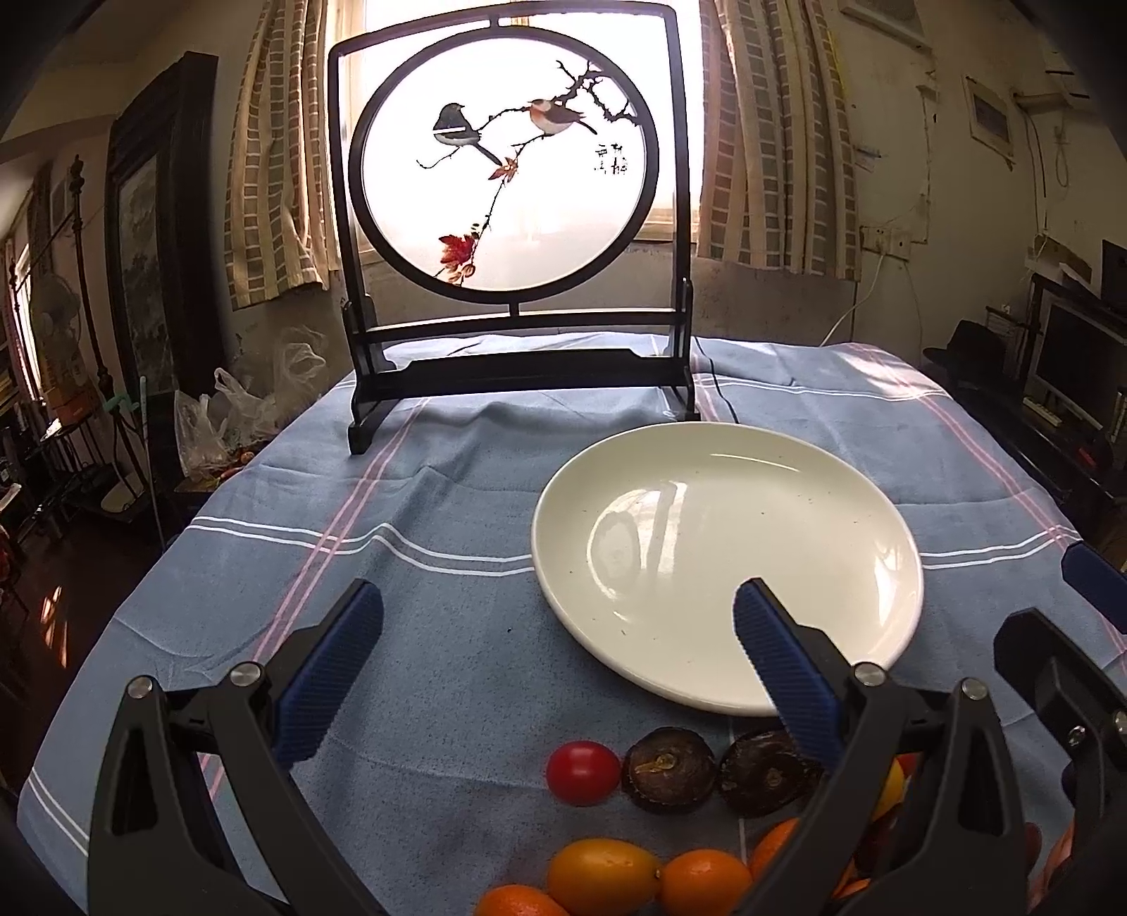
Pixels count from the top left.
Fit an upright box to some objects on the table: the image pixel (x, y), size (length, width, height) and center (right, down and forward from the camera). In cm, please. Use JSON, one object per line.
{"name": "red cherry tomato", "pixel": [580, 773], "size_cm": [2.9, 2.5, 2.2], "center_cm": [0.9, 13.2, 14.4]}

